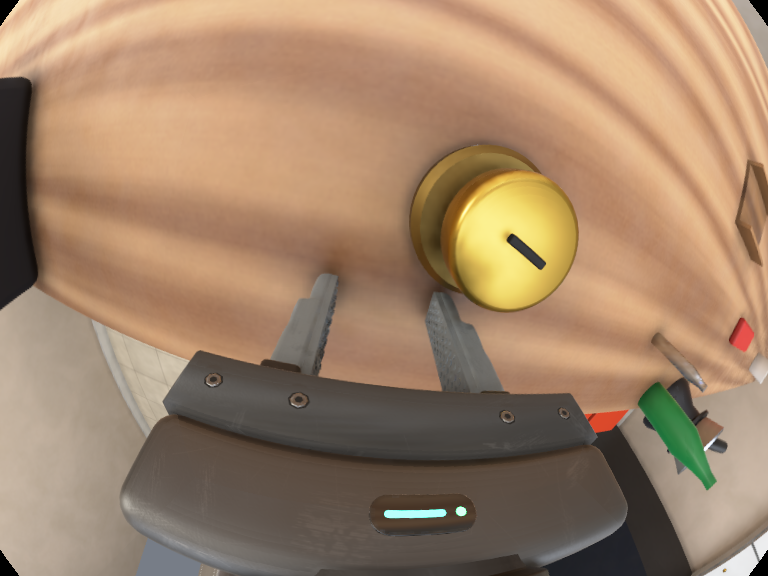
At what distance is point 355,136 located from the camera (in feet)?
0.384

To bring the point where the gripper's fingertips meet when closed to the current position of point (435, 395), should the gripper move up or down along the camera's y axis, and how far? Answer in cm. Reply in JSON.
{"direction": "down", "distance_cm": 2.0}

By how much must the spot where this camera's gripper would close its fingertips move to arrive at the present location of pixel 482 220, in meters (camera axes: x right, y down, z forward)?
(0.035, -0.030, -0.060)

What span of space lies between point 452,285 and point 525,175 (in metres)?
0.069

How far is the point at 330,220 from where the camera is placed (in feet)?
0.443

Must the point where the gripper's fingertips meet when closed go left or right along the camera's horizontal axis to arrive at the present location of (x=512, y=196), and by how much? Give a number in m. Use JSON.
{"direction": "right", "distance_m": 0.046}

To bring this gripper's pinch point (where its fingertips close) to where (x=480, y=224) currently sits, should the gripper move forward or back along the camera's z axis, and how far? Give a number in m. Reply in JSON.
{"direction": "back", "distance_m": 0.059}

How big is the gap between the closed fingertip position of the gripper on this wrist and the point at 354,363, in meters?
0.053

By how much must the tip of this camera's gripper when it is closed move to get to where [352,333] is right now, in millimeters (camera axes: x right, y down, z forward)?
(-19, 21, 13)

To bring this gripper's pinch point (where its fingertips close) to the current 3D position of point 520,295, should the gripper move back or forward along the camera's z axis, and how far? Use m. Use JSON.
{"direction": "back", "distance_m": 0.046}

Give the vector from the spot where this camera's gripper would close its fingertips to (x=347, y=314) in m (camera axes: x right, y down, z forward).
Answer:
(-0.021, 0.009, 0.007)

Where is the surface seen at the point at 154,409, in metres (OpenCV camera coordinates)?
(-1.901, 1.006, 1.614)

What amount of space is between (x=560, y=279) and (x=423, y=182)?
2.95 inches

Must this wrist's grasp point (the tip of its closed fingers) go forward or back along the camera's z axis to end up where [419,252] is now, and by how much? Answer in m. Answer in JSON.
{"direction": "back", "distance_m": 0.018}

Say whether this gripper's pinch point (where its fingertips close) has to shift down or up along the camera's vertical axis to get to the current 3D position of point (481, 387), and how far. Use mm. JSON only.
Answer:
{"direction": "down", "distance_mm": 28}

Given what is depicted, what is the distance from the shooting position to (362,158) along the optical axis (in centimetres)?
12.2

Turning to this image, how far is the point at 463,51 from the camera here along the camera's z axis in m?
0.097

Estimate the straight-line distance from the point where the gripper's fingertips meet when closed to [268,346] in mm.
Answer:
84

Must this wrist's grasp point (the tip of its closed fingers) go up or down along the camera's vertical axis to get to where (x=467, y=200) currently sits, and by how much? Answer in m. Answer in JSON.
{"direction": "up", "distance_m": 0.037}

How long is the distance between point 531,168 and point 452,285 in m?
0.072
